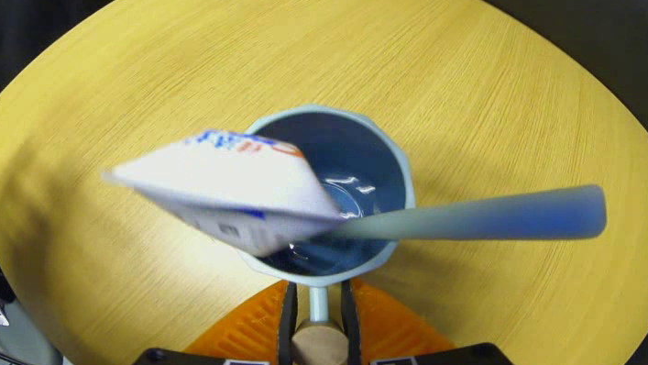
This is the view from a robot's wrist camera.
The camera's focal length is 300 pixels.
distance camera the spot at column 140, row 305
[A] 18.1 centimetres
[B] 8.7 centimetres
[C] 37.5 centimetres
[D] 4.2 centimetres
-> A
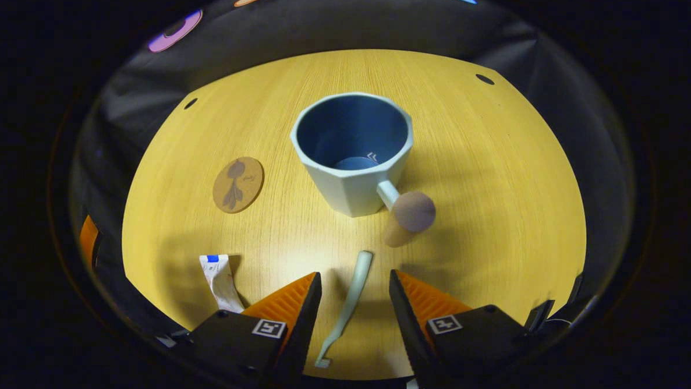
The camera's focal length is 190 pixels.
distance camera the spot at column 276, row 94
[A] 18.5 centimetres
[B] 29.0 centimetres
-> B
